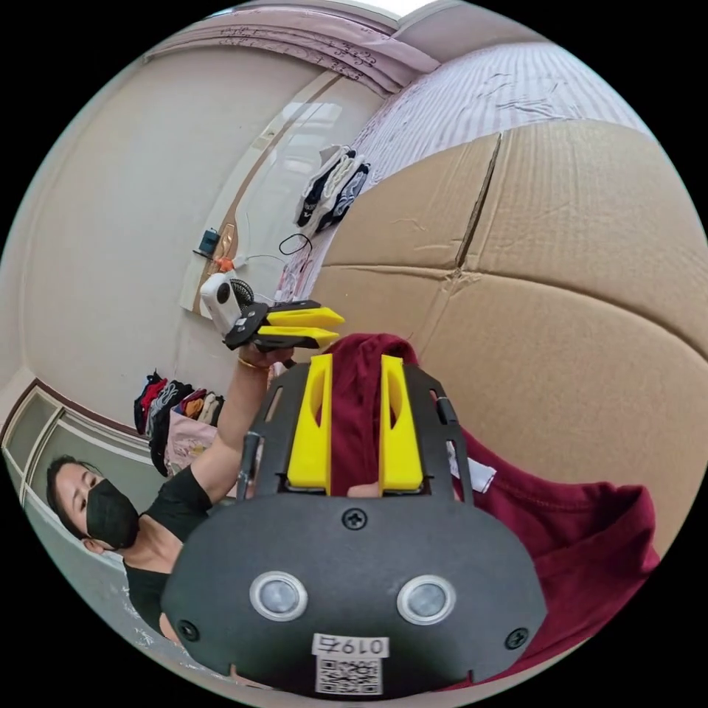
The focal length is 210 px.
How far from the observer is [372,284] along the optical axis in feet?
0.95

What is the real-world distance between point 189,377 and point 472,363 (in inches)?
57.19

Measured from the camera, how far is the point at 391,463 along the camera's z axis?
0.207ft

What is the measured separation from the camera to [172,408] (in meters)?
0.86

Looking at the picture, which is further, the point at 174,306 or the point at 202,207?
the point at 174,306

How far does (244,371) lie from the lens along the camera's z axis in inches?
12.81

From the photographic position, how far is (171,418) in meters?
0.84

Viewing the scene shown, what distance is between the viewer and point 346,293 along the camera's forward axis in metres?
0.36

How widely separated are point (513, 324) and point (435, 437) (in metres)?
0.11

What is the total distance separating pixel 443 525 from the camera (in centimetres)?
4.0

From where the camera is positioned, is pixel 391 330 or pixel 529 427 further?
pixel 391 330

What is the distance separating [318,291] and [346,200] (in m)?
0.33

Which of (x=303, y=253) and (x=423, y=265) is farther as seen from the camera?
(x=303, y=253)

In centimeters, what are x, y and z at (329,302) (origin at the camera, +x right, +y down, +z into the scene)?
(-4.4, -11.5, 41.6)

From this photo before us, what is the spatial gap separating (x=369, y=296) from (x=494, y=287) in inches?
7.08

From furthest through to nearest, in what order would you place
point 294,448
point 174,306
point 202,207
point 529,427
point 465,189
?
point 174,306 → point 202,207 → point 465,189 → point 529,427 → point 294,448

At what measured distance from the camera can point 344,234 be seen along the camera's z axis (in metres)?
0.46

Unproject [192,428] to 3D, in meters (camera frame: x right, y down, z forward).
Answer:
(-0.824, 0.359, 0.850)

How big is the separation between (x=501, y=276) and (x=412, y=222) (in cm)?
16.9

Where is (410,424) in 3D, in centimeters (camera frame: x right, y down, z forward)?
(2.3, 2.5, 7.6)

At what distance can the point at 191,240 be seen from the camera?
79.1 centimetres

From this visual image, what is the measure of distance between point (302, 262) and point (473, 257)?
75.3 centimetres

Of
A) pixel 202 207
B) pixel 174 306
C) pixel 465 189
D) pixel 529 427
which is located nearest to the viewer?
pixel 529 427
